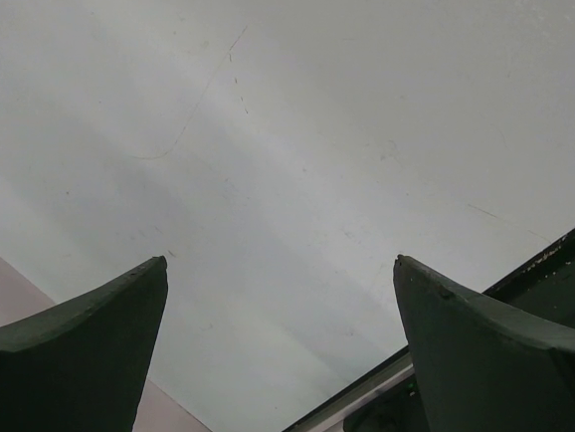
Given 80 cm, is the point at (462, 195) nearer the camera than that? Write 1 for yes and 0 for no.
1
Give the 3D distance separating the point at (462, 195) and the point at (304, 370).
Approximately 25.2 cm.
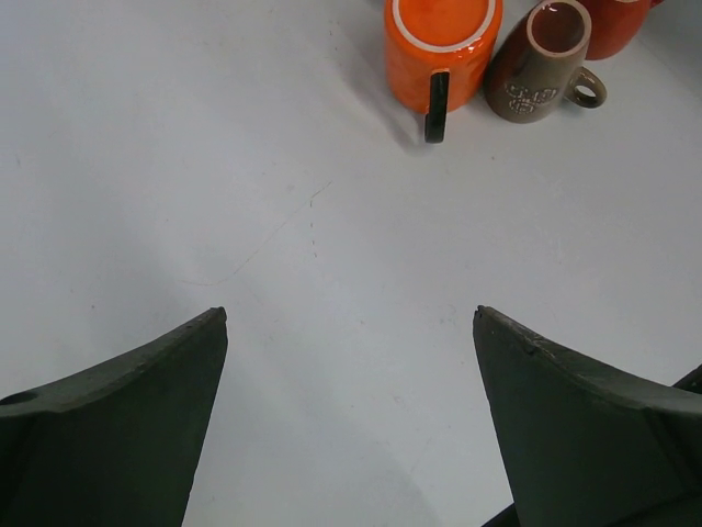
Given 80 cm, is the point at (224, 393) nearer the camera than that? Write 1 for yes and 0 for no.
1
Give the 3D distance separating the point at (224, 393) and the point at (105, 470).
Approximately 32.5 cm.
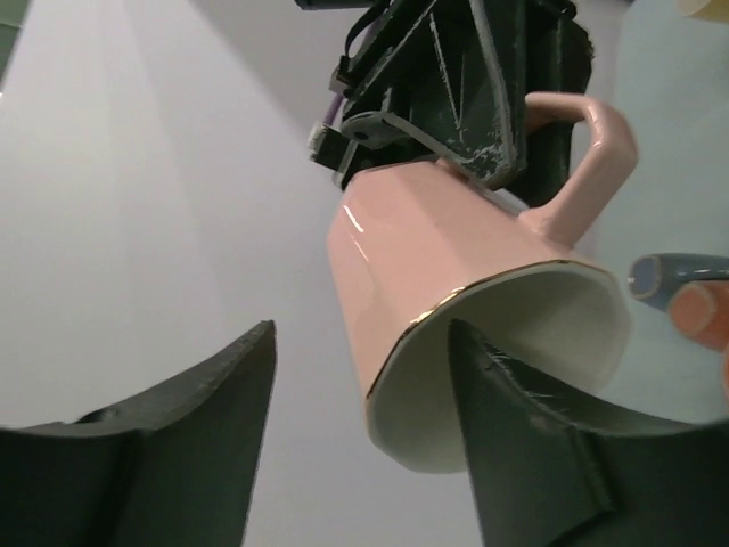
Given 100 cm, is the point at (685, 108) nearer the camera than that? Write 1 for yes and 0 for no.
1
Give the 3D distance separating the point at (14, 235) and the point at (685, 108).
Approximately 91.1 cm.
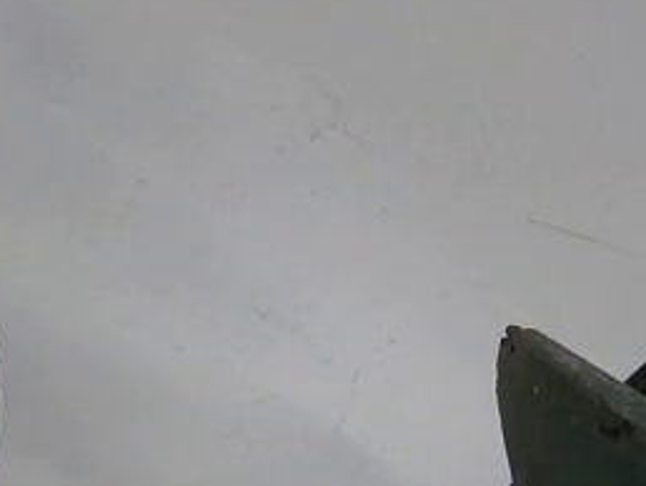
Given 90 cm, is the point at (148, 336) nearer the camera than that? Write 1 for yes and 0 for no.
1
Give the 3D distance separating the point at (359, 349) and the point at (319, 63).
Approximately 11.6 cm.
